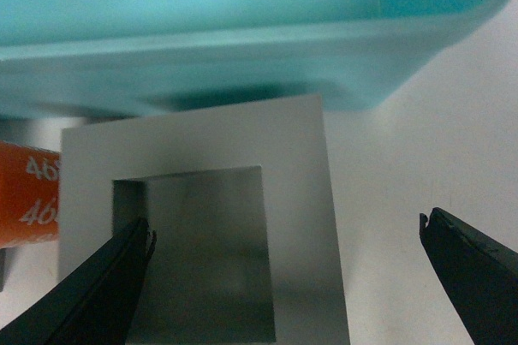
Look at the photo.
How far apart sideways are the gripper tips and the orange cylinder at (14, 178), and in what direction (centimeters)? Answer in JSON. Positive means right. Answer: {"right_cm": -9.8}
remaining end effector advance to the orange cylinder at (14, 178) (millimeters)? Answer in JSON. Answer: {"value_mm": 31}
